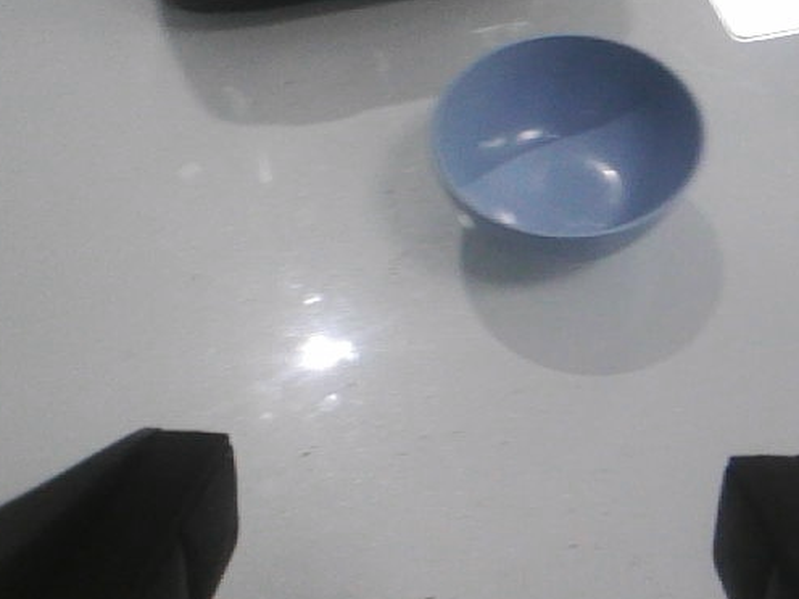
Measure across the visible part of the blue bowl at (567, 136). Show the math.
Real size ~ 13.1 cm
Opposite edges: (434, 136), (701, 136)
Size in the image = 701 - 434 = 267 px
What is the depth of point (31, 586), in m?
0.07
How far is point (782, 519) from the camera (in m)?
0.09
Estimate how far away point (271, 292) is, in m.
0.40
